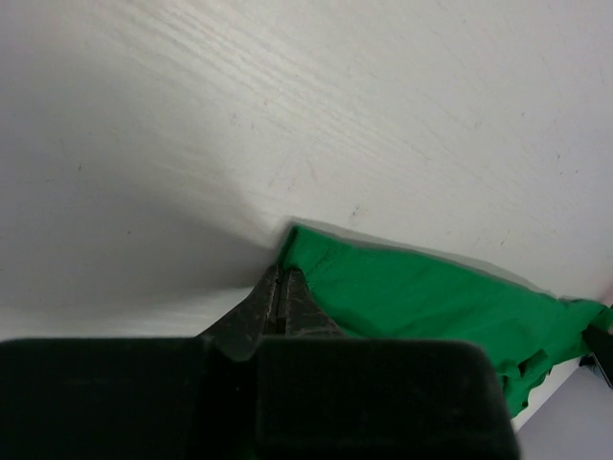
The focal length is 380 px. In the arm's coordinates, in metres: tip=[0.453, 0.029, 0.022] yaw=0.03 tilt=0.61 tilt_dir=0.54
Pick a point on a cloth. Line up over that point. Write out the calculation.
Cloth: pixel (377, 291)
Where the gripper would land: (282, 271)
Offset right in the picture: about 0.052 m
Offset up in the picture: about -0.033 m
Picture right, in the arm's axes = (cos(yaw), sin(yaw)) = (cos(0.03), sin(0.03)) = (1.000, 0.030)
Picture up, in the arm's axes = (-sin(yaw), cos(yaw)) = (-0.030, 1.000)
Move = offset right * picture right + offset up * picture up = 0.052 * (1.000, 0.030) + (-0.033) * (-0.030, 1.000) = (0.053, -0.031) m
New position = tip + move = (0.453, 0.029) + (0.053, -0.031) = (0.506, -0.002) m
Distance to move = sqrt(0.053^2 + (-0.031)^2) = 0.061 m
Already lined up (within 0.02 m)? 0.061 >= 0.02, so no
